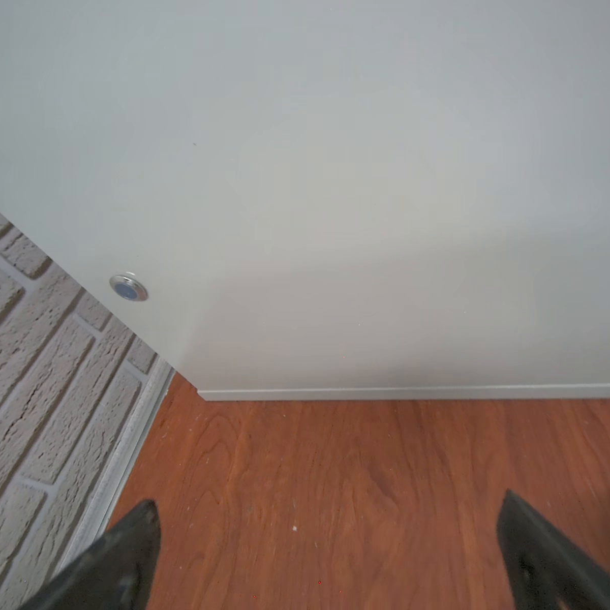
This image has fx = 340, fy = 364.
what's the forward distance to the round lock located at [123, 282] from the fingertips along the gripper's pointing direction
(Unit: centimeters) 18.0
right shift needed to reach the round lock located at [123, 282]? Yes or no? no
